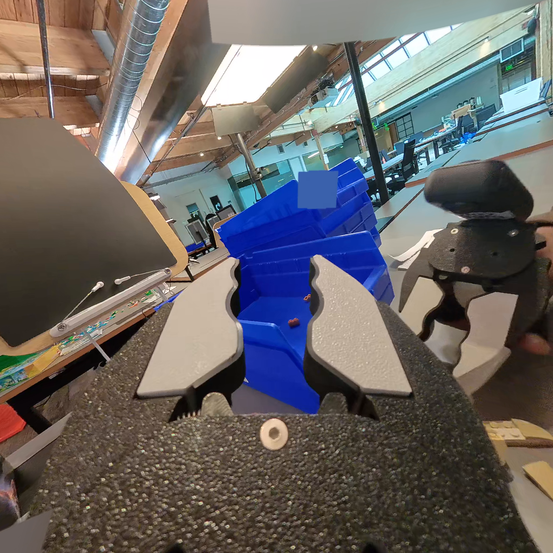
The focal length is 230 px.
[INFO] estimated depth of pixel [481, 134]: 3.47 m
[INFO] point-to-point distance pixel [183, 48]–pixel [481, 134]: 4.20 m
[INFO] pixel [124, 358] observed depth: 0.07 m
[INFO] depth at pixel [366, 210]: 0.48 m
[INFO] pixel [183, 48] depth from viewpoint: 2.51 m
